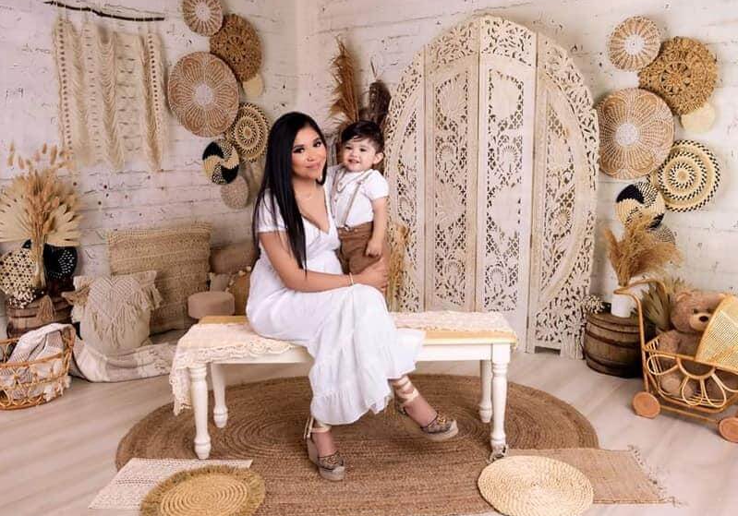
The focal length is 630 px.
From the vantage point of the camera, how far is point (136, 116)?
4417 millimetres

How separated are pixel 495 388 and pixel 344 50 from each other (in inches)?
124

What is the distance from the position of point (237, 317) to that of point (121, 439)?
796mm

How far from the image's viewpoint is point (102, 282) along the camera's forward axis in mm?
4035

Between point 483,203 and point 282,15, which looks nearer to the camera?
point 483,203

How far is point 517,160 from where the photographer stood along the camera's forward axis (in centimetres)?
396

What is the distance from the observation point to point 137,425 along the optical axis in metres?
3.18

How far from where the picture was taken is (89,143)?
4.16 m

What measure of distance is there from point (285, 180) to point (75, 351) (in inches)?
78.4

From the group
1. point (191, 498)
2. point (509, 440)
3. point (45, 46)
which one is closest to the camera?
point (191, 498)

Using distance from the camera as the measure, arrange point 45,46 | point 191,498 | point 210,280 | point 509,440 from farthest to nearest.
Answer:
point 210,280, point 45,46, point 509,440, point 191,498

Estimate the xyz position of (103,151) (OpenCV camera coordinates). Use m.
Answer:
(-1.77, -0.71, 4.24)

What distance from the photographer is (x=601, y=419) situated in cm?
312

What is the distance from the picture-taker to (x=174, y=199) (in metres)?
4.71

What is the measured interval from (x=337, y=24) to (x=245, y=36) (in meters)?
0.74

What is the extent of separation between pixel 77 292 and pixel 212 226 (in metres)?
1.23

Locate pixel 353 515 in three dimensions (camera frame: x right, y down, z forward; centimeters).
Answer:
(-6, 96, 238)

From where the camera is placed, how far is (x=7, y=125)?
379 centimetres

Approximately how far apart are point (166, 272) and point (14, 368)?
4.25 feet

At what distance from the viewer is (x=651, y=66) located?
350cm

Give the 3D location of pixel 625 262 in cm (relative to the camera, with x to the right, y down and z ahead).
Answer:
(144, 3, 351)

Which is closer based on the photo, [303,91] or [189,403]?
[189,403]

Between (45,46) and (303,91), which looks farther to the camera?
(303,91)
